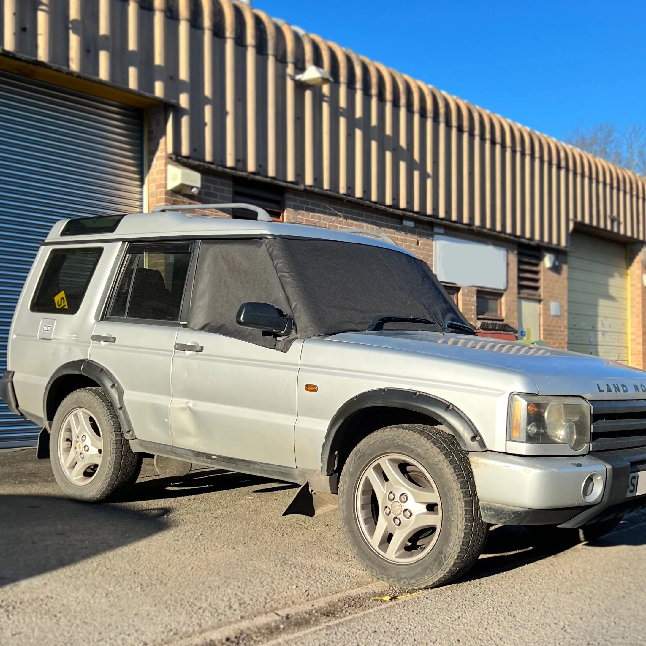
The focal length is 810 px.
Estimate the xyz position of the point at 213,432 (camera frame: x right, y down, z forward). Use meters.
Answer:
(-0.70, 0.70, 5.14)

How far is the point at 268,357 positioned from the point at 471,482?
4.87ft

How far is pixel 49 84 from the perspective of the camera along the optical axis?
9621 millimetres

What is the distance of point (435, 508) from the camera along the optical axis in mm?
4252

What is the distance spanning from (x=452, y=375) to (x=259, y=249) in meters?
1.71

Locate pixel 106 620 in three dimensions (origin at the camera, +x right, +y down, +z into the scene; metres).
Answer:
(-1.00, 1.37, 3.70)

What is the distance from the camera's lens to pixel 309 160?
1185 cm

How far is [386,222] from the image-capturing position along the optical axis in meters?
13.3

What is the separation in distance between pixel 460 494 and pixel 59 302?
3.78m

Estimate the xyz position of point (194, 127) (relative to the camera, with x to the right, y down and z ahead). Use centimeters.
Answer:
(-163, -249, 1036)

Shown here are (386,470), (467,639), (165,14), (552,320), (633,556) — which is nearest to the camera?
(467,639)

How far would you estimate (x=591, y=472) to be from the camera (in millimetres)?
4050

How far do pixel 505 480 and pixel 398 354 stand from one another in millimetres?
919

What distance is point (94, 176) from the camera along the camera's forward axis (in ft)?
33.2

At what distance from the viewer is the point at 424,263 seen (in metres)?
6.26

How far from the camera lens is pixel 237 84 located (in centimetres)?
1092

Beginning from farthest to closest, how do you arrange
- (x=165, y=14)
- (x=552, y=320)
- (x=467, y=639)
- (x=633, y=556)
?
1. (x=552, y=320)
2. (x=165, y=14)
3. (x=633, y=556)
4. (x=467, y=639)

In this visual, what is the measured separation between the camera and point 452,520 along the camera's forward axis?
4.06 meters

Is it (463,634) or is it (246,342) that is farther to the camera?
(246,342)

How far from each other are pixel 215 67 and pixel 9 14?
2.73 metres

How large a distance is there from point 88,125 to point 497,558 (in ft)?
24.6

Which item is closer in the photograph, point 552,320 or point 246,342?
point 246,342
